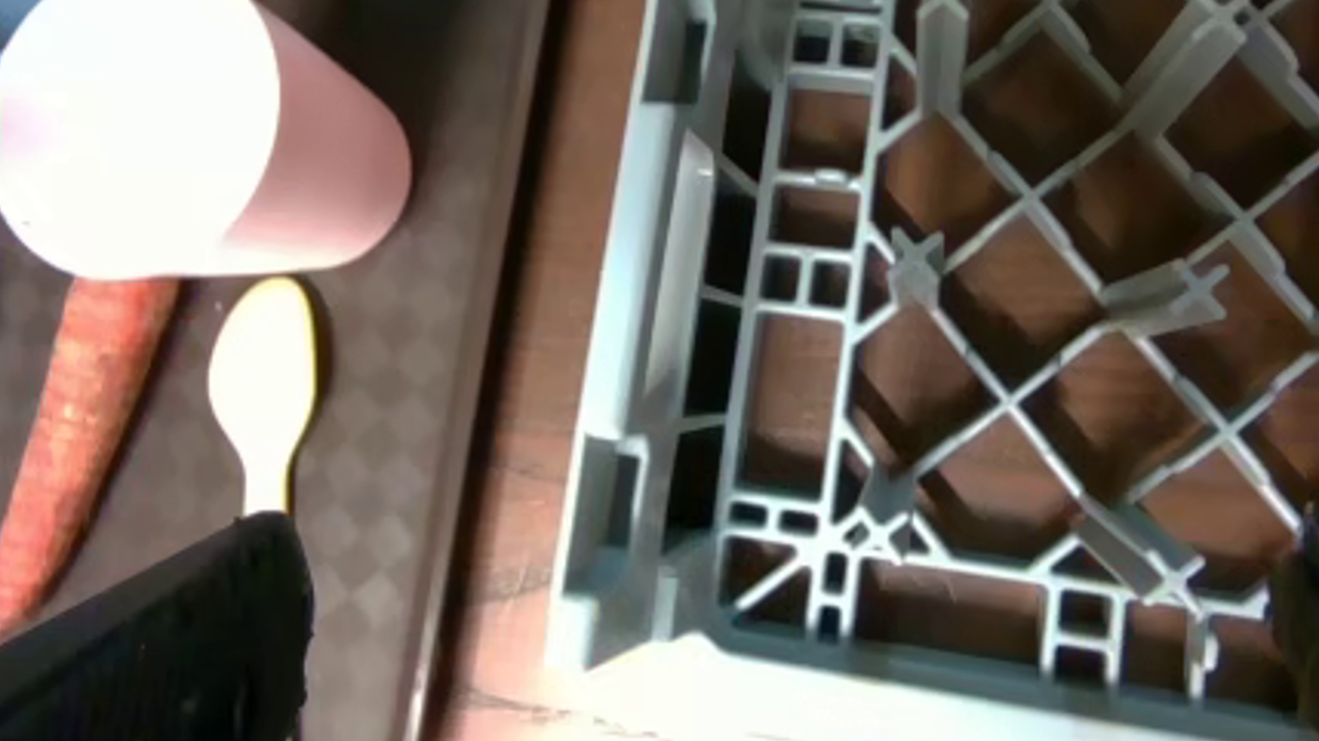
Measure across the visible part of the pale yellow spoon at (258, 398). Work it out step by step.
Actual size ≈ 3.2 cm
Opposite edges: (213, 398), (315, 398)
Apparent size = 315 - 213 = 102 px
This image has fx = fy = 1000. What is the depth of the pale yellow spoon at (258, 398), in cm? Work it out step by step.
Distance from the camera = focal length × actual size / apparent size = 1000 × 3.2 / 102 = 31.4 cm
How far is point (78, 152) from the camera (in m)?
0.234
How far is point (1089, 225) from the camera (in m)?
0.280
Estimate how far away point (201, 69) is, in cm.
23.2
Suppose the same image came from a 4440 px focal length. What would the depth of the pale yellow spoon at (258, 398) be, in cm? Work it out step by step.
Distance from the camera = focal length × actual size / apparent size = 4440 × 3.2 / 102 = 139.3 cm
